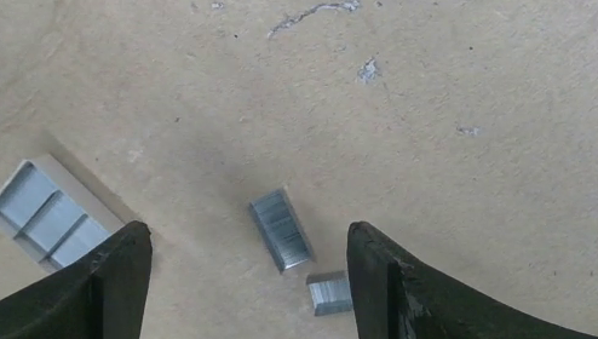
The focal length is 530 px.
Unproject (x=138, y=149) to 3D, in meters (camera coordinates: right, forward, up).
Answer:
(-0.057, 0.183, 0.007)

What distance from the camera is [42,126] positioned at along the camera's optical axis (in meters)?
0.18

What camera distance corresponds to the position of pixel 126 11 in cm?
17.5

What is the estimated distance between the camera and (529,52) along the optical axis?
16.6 cm

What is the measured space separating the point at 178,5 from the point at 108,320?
11.0cm

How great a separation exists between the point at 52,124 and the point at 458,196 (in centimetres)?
14.4

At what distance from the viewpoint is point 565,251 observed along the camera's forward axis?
0.577 ft

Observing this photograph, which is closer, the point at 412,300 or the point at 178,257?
the point at 412,300

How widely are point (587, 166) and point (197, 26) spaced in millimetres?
132

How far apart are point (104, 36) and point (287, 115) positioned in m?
0.07

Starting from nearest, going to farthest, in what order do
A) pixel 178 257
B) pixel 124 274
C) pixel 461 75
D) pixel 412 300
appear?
1. pixel 412 300
2. pixel 124 274
3. pixel 461 75
4. pixel 178 257

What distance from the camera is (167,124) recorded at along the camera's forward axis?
0.18 meters

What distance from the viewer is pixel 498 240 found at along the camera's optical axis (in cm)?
17.7

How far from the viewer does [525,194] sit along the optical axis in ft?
0.57

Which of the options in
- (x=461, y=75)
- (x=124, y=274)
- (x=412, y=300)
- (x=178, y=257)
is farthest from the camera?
(x=178, y=257)

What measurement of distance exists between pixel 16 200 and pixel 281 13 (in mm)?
115

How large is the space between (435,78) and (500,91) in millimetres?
20

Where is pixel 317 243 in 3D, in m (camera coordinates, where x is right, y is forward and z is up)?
(0.006, 0.183, -0.026)

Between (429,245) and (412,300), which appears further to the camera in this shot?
(429,245)

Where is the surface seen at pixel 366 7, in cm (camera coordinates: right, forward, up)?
(2.1, 16.8, 5.1)

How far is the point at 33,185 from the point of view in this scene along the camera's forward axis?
18.0 cm

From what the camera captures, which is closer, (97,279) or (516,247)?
(97,279)

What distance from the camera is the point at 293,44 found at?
172 millimetres
